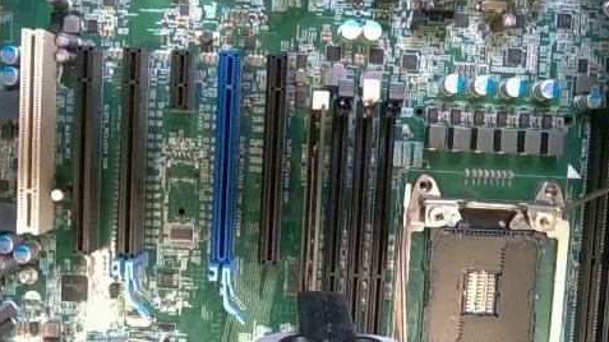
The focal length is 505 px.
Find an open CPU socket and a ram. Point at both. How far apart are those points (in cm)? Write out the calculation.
Open CPU socket: at (484, 280), depth: about 22.2 cm
Ram: at (317, 197), depth: about 22.0 cm
Gap across the image: about 8.3 cm
Depth gap = 22.2 - 22.0 = 0.2 cm
Distance = sqrt(gap across the image^2 + depth gap^2) = sqrt(8.3^2 + 0.2^2) = 8.3 cm
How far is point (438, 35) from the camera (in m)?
0.217
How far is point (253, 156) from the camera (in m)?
0.220
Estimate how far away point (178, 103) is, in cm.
21.0
